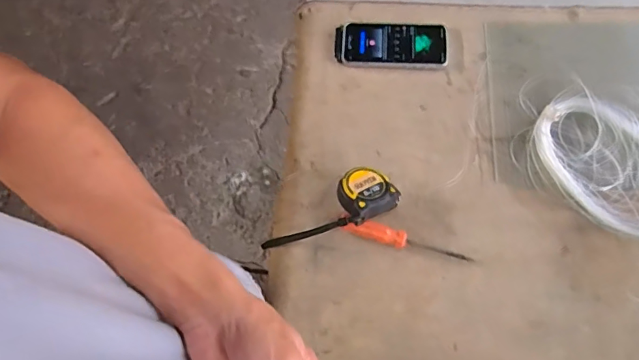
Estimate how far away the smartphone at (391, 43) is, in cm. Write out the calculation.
Edge pixels: (335, 44), (447, 47)
Physical size across the view ≈ 17.2 cm
Apparent size = √((447 - 335)² + (47 - 44)²) = 112 px
Focal length ≈ 470 px
Depth = focal length · physical size / apparent size = 470 · 17.2 / 112 = 72.2 cm
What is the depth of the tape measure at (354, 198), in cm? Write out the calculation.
Edge pixels: (260, 247), (395, 186)
Physical size across the view ≈ 19.5 cm
Apparent size = √((395 - 260)² + (247 - 186)²) = 148 px
Depth = focal length · physical size / apparent size = 470 · 19.5 / 148 = 61.9 cm
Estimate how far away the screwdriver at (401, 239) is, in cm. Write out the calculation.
Edge pixels: (350, 224), (475, 262)
Physical size across the view ≈ 16.7 cm
Apparent size = √((475 - 350)² + (262 - 224)²) = 131 px
Depth = focal length · physical size / apparent size = 470 · 16.7 / 131 = 59.9 cm
